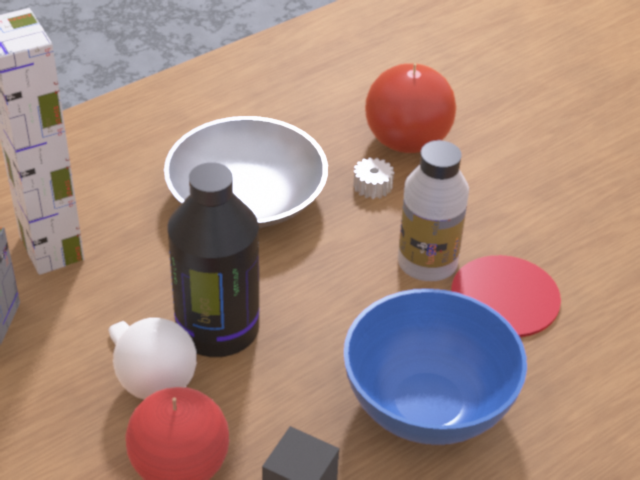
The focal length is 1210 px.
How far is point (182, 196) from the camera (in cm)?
99.9
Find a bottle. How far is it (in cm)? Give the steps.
Position in the image: (433, 214)
Opposite edges: (403, 206), (465, 215)
Size in the image = √((465 − 403)² + (215 − 206)²) = 63 px
True size ≈ 4.8 cm
Depth = focal length × true size ÷ size in the image = 1210 × 4.8 ÷ 63 = 92.2 cm
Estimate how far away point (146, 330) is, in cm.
83.8
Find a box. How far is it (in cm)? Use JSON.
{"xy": [36, 144], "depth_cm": 87.0}
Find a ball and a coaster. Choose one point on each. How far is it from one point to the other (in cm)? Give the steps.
Ball: pixel (154, 357), depth ≈ 82.9 cm
Coaster: pixel (512, 291), depth ≈ 95.1 cm
Offset in the image plane ≈ 26.8 cm
Depth offset = 95.1 − 82.9 = 12.2 cm
Total distance = √(offset in the image plane² + depth offset²) = √(26.8² + 12.2²) = 29.4 cm
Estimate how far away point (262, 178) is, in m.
1.04
